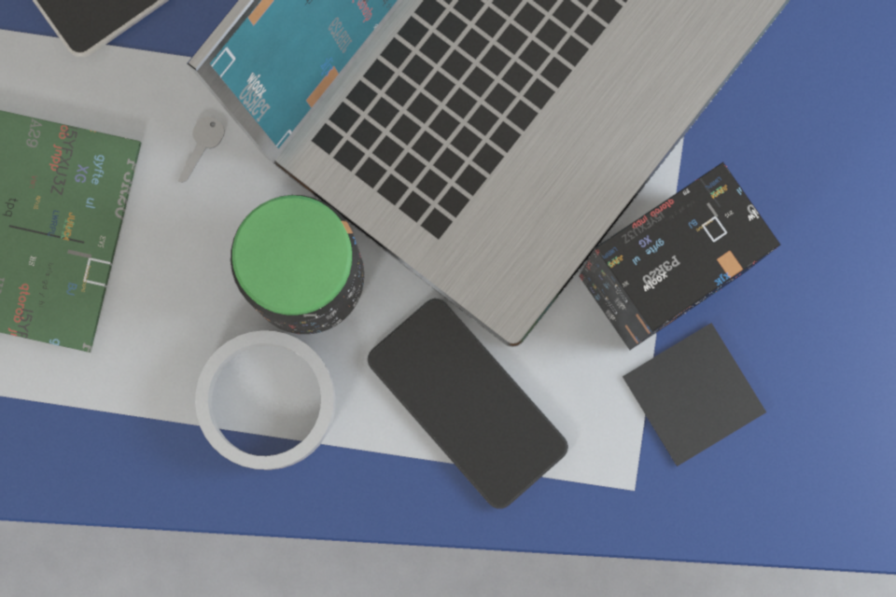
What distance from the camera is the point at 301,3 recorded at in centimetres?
124.5

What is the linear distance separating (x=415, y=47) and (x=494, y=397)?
247 mm

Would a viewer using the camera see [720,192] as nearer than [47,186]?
Yes

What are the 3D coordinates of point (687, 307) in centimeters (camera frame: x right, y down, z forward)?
(14.5, 0.5, 121.5)

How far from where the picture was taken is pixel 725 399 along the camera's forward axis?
1.363 metres

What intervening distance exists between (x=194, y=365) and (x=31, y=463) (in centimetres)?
12.9

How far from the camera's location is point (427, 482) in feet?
4.468

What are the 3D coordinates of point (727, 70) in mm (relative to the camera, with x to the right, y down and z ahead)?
(192, -157, 1377)

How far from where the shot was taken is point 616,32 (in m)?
1.380

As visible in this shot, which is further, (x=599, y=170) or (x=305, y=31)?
(x=599, y=170)

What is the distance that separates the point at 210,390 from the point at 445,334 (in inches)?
6.43

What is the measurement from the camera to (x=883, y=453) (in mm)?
1364

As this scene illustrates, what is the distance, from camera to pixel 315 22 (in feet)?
4.208

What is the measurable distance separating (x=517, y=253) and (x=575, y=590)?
73.5cm

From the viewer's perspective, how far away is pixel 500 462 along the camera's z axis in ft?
4.441

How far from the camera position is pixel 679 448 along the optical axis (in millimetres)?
1360

